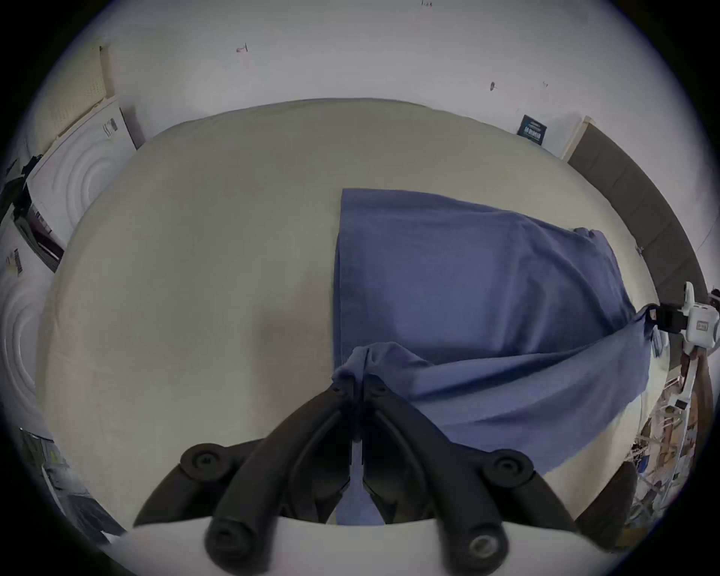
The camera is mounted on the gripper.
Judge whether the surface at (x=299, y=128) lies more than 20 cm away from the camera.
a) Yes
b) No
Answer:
a
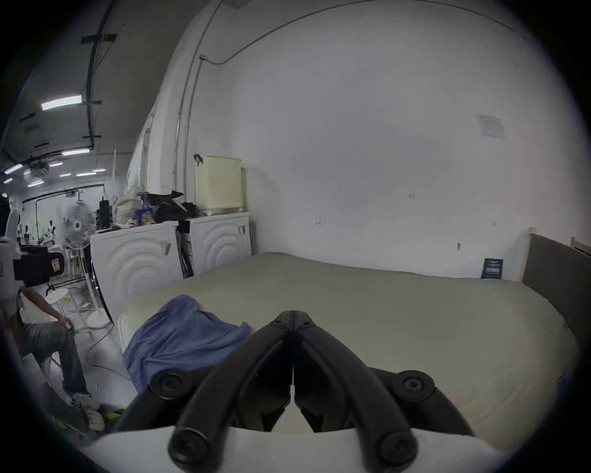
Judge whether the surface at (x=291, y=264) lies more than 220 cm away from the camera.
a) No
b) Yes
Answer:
a
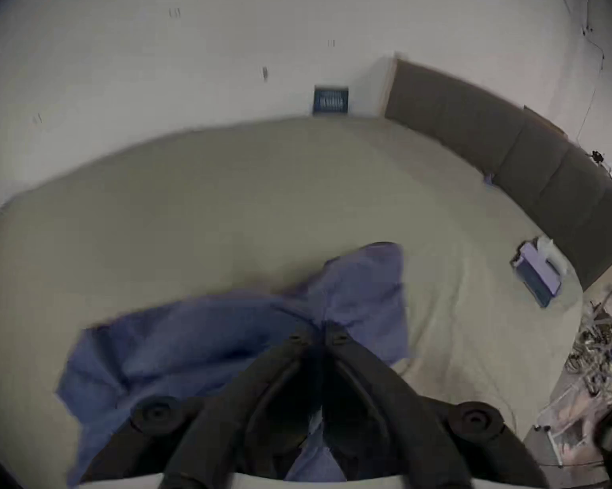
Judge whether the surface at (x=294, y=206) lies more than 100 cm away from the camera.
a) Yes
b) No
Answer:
b
